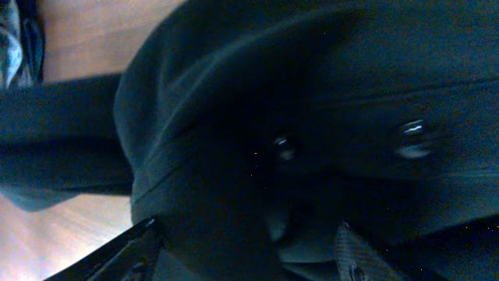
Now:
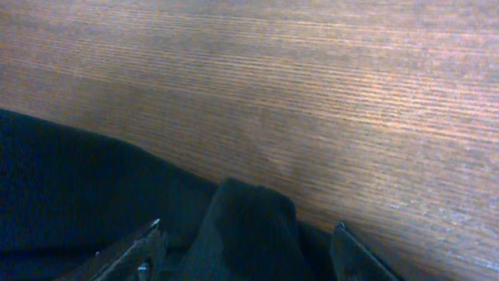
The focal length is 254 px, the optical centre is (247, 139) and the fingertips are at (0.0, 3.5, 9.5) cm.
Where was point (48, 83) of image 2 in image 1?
[98, 45]
